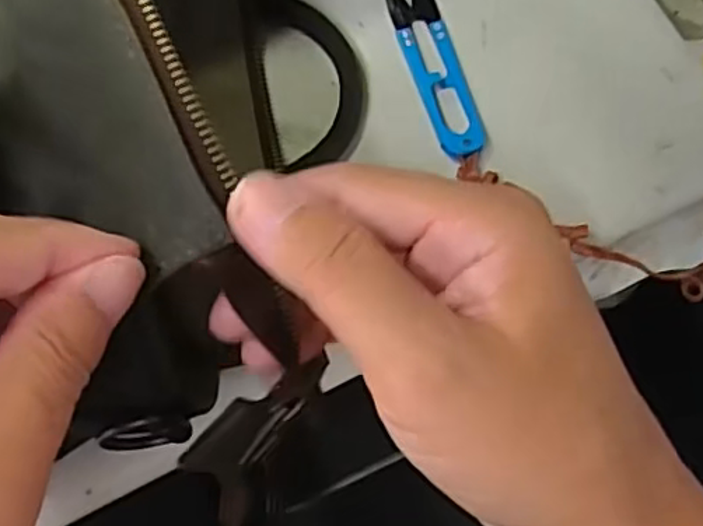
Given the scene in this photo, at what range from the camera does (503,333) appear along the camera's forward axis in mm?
188

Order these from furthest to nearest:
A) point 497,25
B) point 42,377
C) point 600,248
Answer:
1. point 497,25
2. point 600,248
3. point 42,377

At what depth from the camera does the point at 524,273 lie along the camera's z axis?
0.197 m

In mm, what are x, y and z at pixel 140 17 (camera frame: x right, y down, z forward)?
(-55, -64, 212)

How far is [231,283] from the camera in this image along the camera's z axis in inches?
8.45

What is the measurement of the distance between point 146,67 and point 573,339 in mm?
127

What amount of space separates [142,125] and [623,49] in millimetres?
229

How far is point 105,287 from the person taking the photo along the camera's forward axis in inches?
7.71

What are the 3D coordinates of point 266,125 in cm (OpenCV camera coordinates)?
(-3.5, -5.7, 33.8)

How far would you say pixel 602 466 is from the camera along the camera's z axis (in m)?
0.187

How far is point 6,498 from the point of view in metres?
0.167

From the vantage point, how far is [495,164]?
1.114 feet

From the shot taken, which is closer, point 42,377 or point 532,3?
point 42,377

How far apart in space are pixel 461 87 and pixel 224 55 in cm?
10.2

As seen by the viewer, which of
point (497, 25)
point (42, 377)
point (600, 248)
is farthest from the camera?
point (497, 25)

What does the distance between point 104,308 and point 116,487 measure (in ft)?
0.432

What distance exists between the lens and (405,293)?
0.188 m

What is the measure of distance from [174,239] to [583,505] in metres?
0.118

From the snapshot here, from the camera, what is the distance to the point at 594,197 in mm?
331

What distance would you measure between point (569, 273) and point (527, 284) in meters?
0.016

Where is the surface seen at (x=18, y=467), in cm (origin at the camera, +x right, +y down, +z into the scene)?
(-6.8, 4.2, 17.0)

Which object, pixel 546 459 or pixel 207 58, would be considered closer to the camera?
pixel 546 459

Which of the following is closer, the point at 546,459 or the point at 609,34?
the point at 546,459
